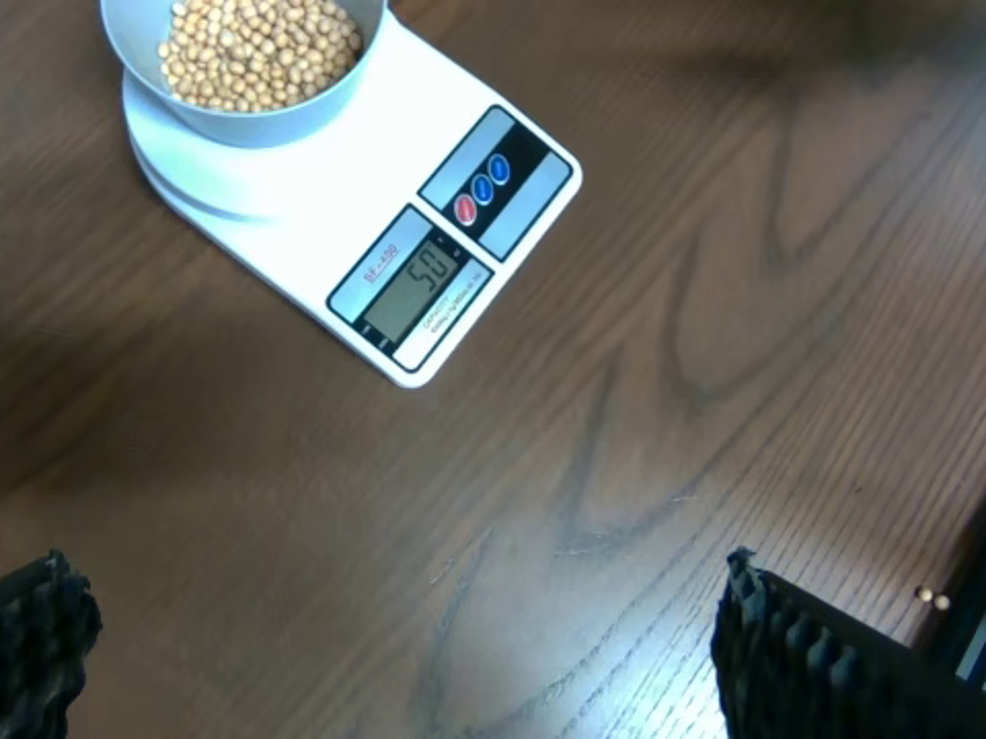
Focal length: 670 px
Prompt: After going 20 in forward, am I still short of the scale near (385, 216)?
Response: no

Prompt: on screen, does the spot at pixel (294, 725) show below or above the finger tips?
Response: below

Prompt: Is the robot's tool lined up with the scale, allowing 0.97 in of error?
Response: yes

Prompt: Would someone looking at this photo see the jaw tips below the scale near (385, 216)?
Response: yes

